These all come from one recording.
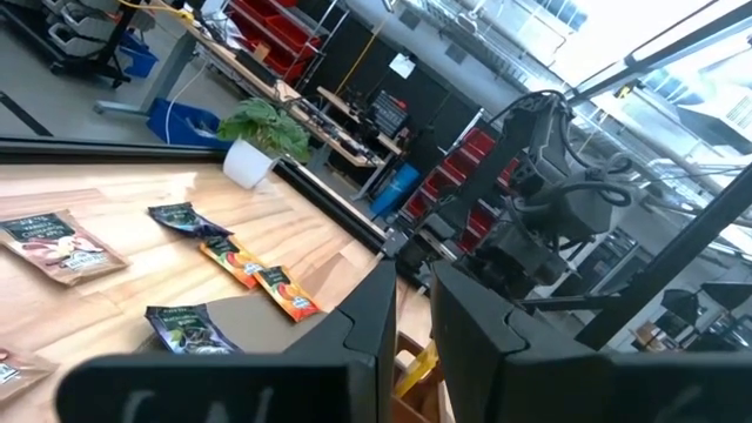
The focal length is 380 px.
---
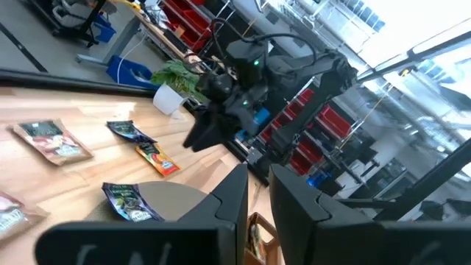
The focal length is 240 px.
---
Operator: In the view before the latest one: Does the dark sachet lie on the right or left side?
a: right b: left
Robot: b
